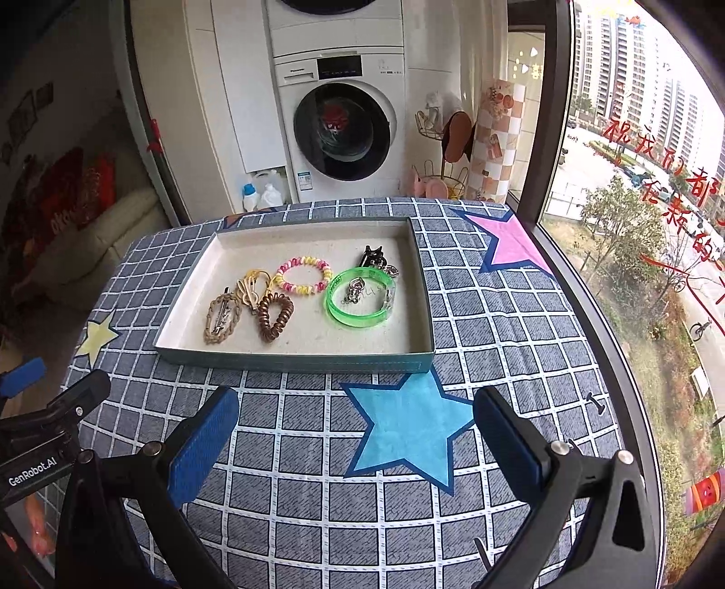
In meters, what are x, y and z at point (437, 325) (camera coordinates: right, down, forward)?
(0.086, 0.016, 0.283)

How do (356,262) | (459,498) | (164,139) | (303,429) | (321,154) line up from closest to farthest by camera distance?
(459,498) < (303,429) < (356,262) < (164,139) < (321,154)

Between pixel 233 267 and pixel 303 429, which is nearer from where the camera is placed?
pixel 303 429

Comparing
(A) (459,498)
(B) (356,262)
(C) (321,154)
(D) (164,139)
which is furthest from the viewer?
(C) (321,154)

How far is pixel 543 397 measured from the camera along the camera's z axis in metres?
0.216

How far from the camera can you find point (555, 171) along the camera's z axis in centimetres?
82.6

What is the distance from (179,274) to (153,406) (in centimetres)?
22.2

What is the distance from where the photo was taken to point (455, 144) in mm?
964

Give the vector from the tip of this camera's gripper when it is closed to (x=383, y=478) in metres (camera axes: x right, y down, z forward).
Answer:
(0.022, 0.098, 0.063)

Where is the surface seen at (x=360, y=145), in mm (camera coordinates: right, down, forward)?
(24, -733, 1096)

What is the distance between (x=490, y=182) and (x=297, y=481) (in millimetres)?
1090

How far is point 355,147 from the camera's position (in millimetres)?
1117

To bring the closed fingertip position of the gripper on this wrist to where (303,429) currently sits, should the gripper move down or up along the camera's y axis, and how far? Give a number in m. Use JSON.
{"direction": "down", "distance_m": 0.067}

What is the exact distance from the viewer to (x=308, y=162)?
4.193 ft

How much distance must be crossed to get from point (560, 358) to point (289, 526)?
0.309m

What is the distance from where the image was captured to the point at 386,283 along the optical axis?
0.307 metres

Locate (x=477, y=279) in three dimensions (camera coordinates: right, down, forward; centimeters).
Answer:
(15.1, -3.7, 31.9)

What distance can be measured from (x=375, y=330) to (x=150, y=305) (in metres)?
0.333

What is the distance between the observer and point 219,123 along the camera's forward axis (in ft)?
3.064

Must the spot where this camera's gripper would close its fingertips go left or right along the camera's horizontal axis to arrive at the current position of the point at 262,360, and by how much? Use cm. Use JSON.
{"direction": "left", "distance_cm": 8.4}

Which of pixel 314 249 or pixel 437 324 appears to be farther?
pixel 314 249

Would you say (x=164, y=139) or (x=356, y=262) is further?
(x=164, y=139)

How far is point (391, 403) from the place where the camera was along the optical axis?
23.4 cm

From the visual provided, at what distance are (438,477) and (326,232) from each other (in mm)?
327

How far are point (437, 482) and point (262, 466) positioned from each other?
0.146m

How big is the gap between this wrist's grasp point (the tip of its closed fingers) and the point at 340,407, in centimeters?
11.8

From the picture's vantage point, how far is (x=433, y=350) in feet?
0.743
